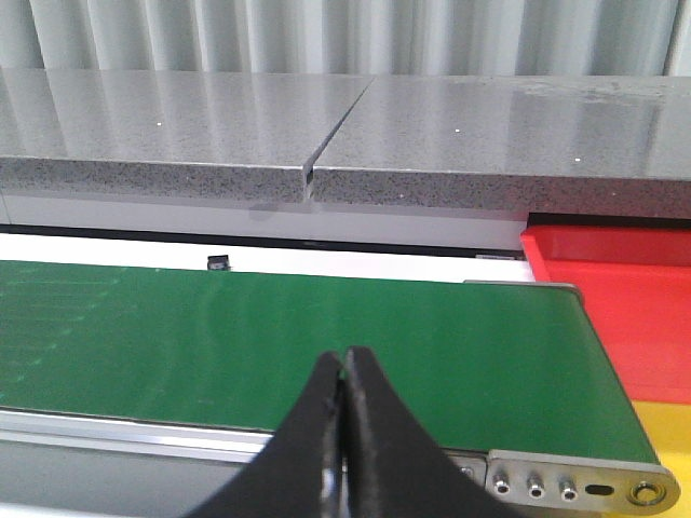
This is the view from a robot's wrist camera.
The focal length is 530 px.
Work out how far the yellow tray @ (664, 433) is from the camera's viewpoint. No need to be exact.
Answer:
approx. 32 centimetres
In terms of distance to the camera, which is greater: the green belt @ (271, 345) or the red tray @ (615, 313)?
Answer:
the red tray
How much distance lies between the point at (147, 486) and the red tray @ (615, 313), point to point? No need to be exact.
Answer:
approx. 39 centimetres
Is the point at (503, 260) farther from the camera than the point at (147, 486), or is it the other way around?
Answer:
the point at (503, 260)
please estimate depth for the point at (186, 438)
No need to be exact.
Answer:
approx. 26 centimetres
I want to know how far the yellow tray @ (664, 433) is from the green belt @ (271, 345). No need to be exact.
Answer:
approx. 24 centimetres
Could you work out the distance between the point at (211, 199) and the point at (154, 188)? No need to be exact.
Answer:
approx. 6 centimetres
